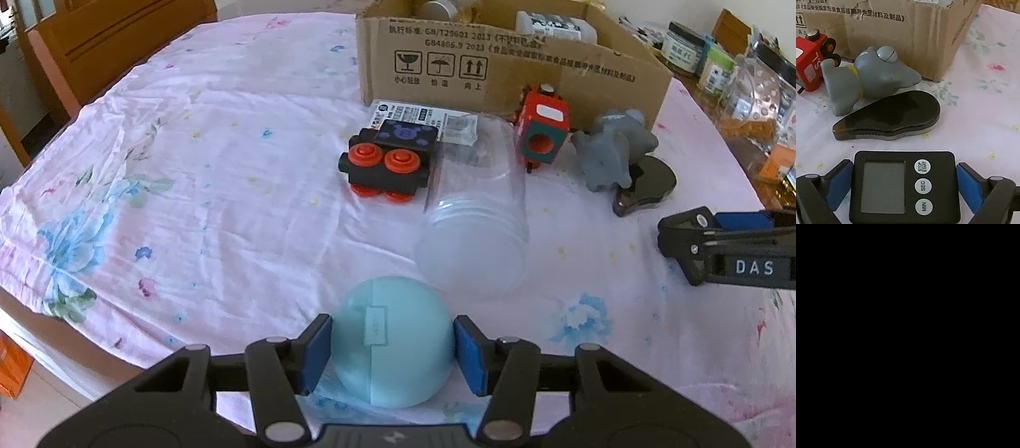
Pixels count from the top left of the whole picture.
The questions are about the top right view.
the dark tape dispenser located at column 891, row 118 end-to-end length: 8.6 cm
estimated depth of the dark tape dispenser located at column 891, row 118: 18.4 cm
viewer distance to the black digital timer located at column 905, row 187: 13.1 cm
